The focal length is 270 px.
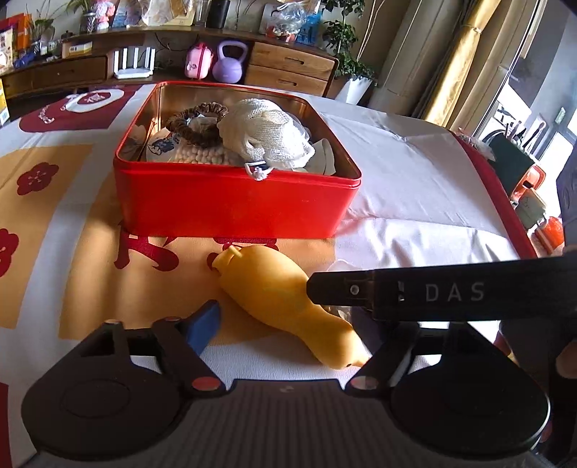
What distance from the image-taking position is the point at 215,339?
14.9 cm

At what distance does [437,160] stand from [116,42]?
172.7cm

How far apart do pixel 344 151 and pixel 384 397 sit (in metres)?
0.203

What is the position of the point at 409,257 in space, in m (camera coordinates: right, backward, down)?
(0.123, -0.248, 0.017)

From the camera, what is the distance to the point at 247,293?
153 mm

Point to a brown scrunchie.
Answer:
(195, 124)

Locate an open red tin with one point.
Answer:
(234, 202)

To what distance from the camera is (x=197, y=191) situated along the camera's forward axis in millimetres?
163

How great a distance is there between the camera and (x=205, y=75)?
1.300 metres

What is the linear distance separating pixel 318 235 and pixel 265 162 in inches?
3.34

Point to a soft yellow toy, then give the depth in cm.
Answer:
[274,299], 14.8 cm

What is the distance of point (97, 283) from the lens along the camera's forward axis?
0.477 feet

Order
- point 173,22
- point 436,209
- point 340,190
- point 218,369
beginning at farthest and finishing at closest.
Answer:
point 173,22 → point 436,209 → point 340,190 → point 218,369

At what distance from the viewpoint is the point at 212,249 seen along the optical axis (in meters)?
0.193

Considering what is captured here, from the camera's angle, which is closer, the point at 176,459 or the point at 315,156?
the point at 176,459

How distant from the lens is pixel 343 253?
228 mm

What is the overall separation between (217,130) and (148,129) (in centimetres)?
9.3

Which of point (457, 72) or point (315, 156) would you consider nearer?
point (315, 156)

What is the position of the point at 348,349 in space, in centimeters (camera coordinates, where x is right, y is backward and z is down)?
(3.5, -13.7, 6.0)

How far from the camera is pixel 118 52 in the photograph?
1.062 m

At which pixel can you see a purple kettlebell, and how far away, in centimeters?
[231,61], 126.4 centimeters
